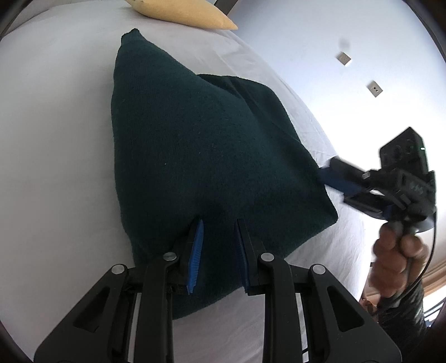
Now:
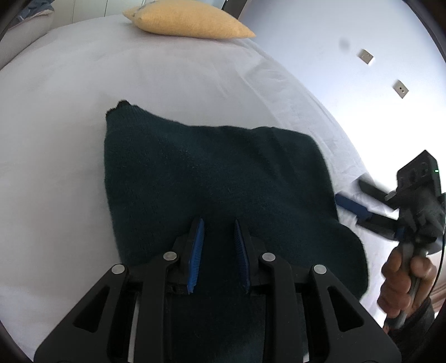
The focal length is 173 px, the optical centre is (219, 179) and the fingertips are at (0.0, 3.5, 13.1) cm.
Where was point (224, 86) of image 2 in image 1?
[201, 57]
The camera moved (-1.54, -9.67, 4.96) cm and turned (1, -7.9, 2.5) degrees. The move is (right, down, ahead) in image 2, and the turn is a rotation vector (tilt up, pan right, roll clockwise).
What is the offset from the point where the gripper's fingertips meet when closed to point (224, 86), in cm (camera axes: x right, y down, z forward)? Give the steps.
In image 1: (201, 57)
Lens distortion: too large to triangulate
Depth ≈ 23.1 cm
Right of the camera ≈ 0.8 cm
Down from the camera ≈ -13.9 cm
Offset = (right, down, depth) - fingertips = (0.8, -13.9, 23.1) - (0.0, 3.5, 13.1) = (0.8, -17.4, 10.0) cm
If I closed now, would that point be between the fingertips? no
